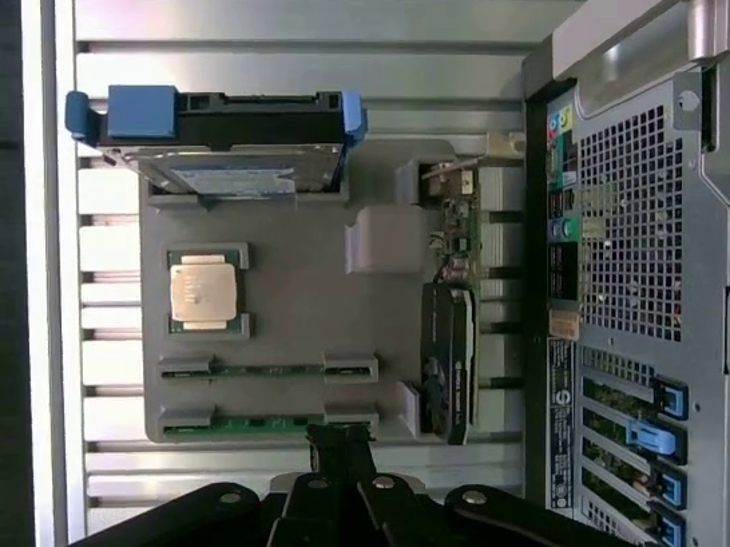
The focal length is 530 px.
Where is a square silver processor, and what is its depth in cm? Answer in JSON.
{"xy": [203, 288], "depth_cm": 34.9}
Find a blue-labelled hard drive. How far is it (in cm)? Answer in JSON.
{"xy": [215, 146], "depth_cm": 21.4}
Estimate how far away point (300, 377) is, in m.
0.365
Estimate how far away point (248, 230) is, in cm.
36.2
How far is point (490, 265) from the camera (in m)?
0.377
